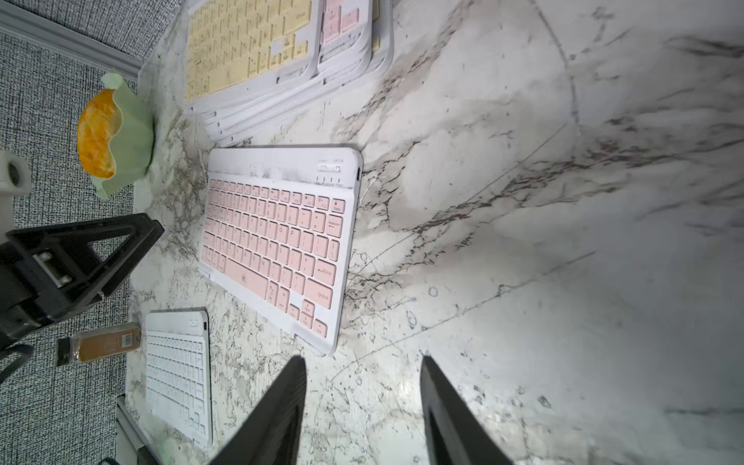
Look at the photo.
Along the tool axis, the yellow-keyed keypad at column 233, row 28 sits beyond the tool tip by 24.8 centimeters.
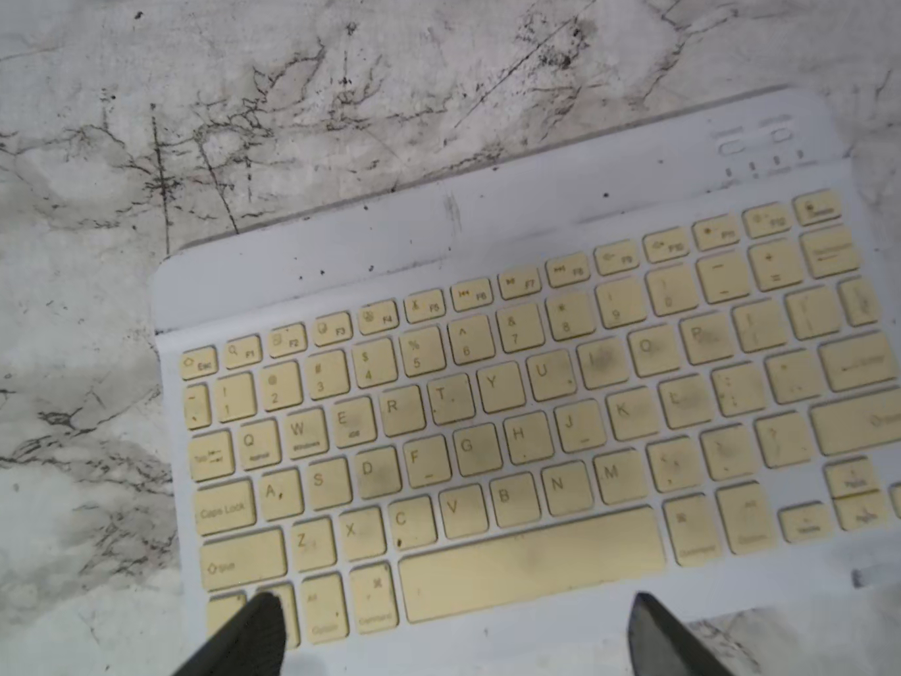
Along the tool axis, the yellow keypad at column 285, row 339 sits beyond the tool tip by 8.6 centimeters.
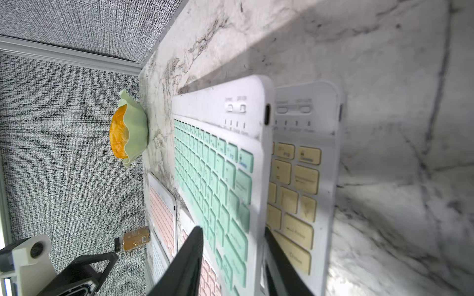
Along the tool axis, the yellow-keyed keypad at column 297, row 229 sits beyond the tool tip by 1.6 centimeters.
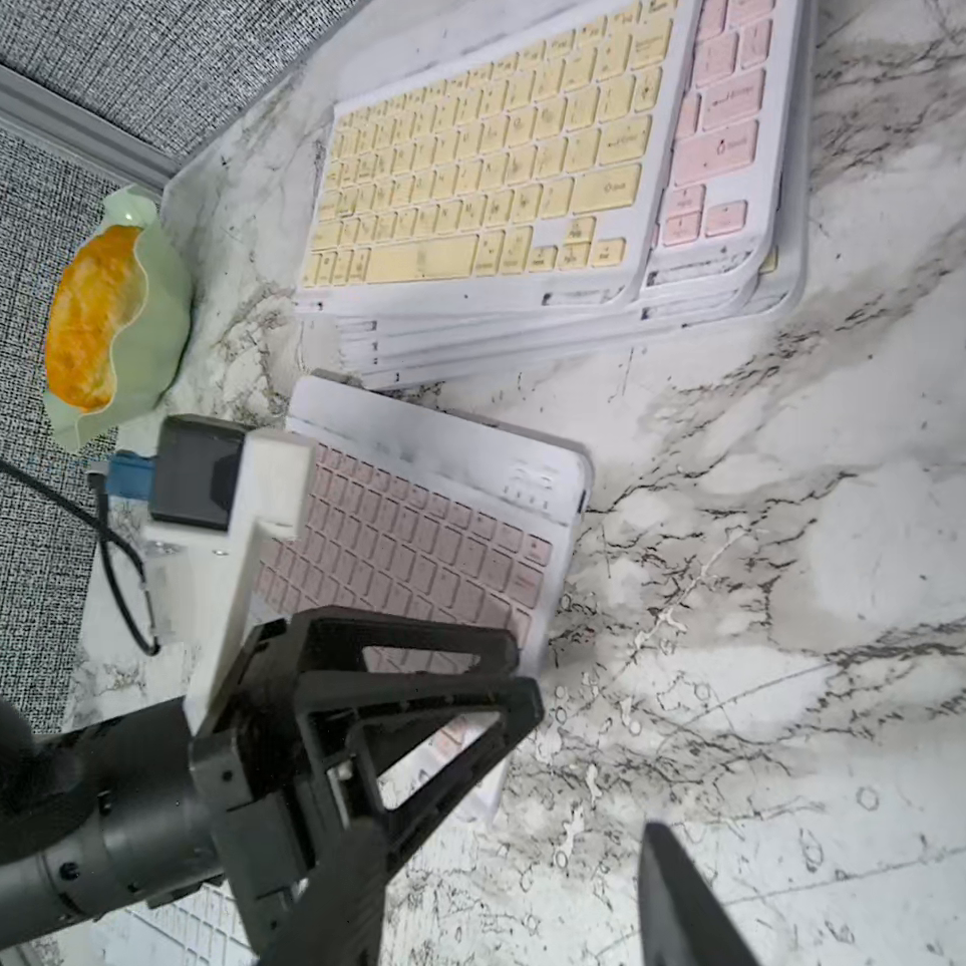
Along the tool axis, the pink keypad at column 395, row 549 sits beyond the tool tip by 23.9 centimeters.
